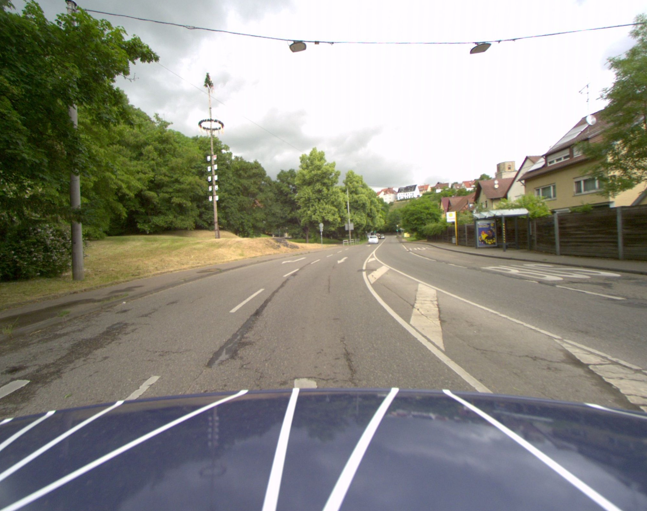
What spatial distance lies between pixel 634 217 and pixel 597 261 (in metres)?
2.14

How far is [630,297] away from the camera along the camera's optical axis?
7722 millimetres

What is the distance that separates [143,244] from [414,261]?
20.7 metres

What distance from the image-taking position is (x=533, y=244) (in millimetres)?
19317

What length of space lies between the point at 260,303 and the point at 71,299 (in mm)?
5583

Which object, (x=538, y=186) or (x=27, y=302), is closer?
(x=27, y=302)

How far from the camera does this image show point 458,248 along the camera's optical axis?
26.8 m

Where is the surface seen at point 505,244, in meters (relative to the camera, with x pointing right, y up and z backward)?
(12.46, 0.77, -21.63)

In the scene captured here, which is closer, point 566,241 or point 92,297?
point 92,297

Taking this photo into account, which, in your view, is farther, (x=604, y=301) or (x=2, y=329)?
(x=604, y=301)

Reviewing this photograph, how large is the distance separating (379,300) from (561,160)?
3047cm

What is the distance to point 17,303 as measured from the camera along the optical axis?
709cm

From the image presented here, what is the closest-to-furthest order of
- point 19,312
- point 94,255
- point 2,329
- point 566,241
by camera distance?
point 2,329 < point 19,312 < point 566,241 < point 94,255

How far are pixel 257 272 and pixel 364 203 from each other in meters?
48.7

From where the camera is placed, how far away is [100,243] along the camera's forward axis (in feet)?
67.6

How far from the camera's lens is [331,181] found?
44655 millimetres

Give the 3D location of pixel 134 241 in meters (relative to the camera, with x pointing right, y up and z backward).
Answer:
(-17.71, 1.28, -25.57)

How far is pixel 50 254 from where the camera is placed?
32.8 ft

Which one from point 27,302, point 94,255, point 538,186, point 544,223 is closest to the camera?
point 27,302

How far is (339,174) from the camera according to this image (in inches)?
1758

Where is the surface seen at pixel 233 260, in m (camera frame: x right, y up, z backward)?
(-6.26, -0.36, -19.58)

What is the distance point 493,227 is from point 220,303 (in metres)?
22.5

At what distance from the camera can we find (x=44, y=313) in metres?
6.47
